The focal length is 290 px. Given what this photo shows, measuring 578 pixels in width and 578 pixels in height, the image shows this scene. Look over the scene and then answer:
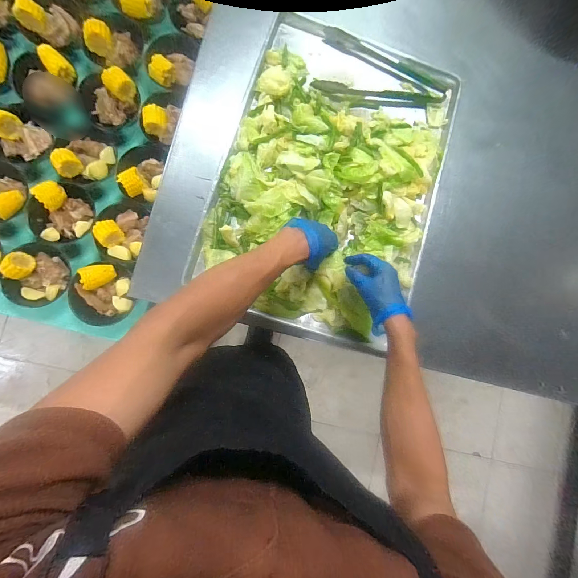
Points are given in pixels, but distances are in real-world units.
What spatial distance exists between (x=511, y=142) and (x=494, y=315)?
39.5 centimetres

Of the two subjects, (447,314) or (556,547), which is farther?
(556,547)

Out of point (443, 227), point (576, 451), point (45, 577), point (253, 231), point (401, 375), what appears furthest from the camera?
point (576, 451)

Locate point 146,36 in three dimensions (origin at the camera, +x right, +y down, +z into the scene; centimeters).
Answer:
(-34.2, -60.5, 70.3)

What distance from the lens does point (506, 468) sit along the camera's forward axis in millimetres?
1507

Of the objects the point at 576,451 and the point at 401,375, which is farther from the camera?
the point at 576,451

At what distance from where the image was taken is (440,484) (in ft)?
1.27

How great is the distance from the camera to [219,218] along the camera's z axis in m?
0.59

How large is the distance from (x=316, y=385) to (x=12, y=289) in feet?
3.93

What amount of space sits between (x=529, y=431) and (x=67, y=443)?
199.5cm

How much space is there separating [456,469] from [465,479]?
0.06 metres

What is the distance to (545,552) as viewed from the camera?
57.91 inches

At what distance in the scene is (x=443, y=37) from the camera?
2.241 ft

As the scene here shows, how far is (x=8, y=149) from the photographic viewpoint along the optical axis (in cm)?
65.9

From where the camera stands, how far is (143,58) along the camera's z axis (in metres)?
0.70

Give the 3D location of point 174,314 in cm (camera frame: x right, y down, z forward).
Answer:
(-11.7, 2.7, 29.9)

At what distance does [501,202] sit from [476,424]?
54.03 inches

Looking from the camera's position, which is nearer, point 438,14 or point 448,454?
point 438,14

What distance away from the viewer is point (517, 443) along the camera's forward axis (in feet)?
5.00

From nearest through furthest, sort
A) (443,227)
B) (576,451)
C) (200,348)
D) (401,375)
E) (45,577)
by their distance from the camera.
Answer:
1. (45,577)
2. (200,348)
3. (401,375)
4. (443,227)
5. (576,451)

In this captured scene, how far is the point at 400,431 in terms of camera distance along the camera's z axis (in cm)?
42.2

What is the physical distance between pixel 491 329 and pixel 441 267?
0.18 m

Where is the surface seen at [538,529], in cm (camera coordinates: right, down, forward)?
(127.2, 122.4, 149.2)
